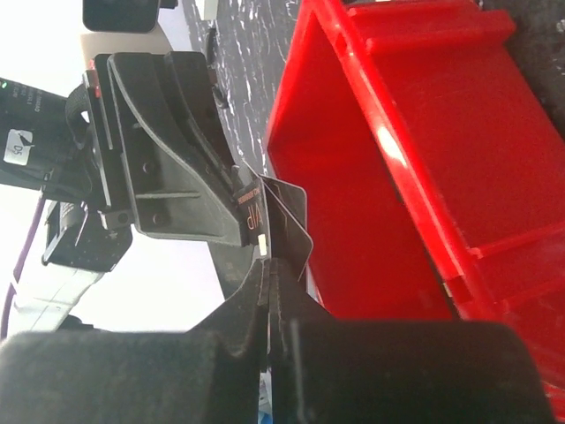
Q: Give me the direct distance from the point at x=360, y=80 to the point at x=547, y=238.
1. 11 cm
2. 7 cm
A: 2. 7 cm
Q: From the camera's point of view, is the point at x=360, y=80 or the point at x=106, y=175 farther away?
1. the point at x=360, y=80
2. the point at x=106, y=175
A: 2. the point at x=106, y=175
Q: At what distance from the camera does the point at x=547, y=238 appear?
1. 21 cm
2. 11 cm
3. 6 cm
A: 2. 11 cm
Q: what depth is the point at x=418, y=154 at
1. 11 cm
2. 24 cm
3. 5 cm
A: 1. 11 cm
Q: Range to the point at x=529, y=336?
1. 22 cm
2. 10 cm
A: 2. 10 cm
